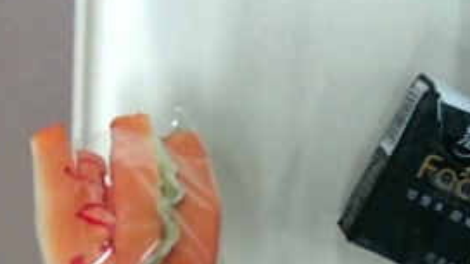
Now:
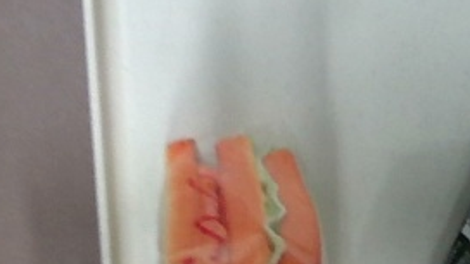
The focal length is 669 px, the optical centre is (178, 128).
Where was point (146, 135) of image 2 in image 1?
[121, 38]
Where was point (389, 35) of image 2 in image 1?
out of view
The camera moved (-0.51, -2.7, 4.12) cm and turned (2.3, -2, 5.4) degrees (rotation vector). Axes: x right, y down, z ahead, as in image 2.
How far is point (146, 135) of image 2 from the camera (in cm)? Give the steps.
Same point in image 1: (121, 38)
Lens distortion: small
Without the rotation = (121, 38) rotated by (-2.3, 2, -5.4) degrees = (138, 70)
Disparity in y = 70 - 135 = -65 px
Pixels from centre = 70 - 128 = -58 px
Depth = (focal length · move down - pixels from centre · move ahead) / disparity = (669 · (-2.7) - (-58) · 4.12) / (-65) = (-1806.3 - (-238.96)) / (-65) = -1567.34 / (-65) = 24.1 cm
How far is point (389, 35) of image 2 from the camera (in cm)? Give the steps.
Same point in image 1: out of view, so can't triangulate
Depth by eye ≈ 22.9 cm
